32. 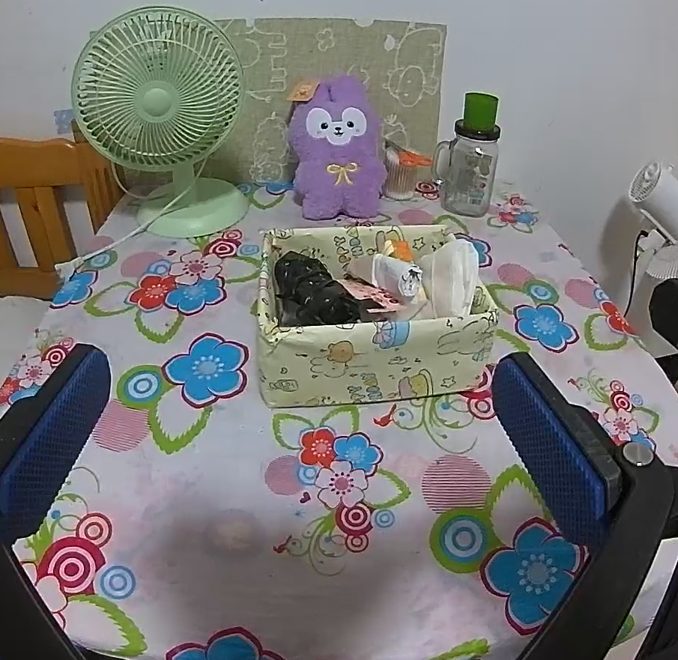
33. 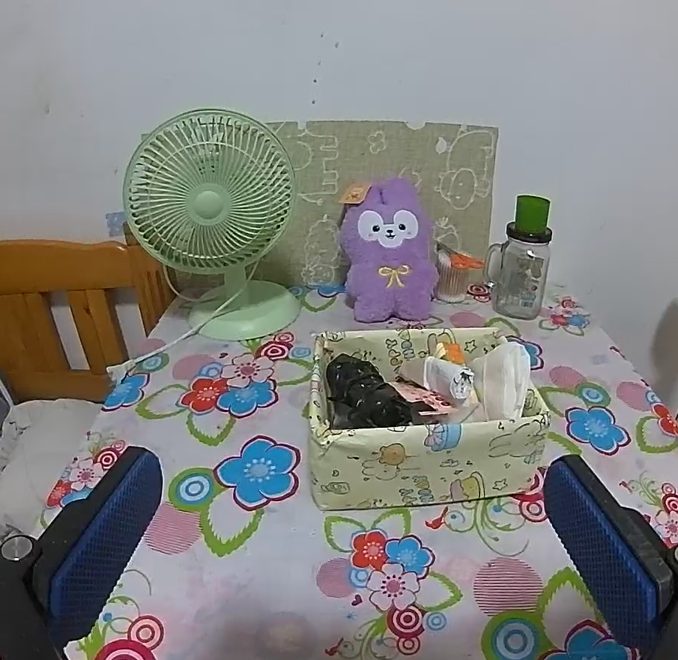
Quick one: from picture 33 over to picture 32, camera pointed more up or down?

down

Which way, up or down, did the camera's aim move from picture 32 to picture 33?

up

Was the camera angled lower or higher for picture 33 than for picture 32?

higher

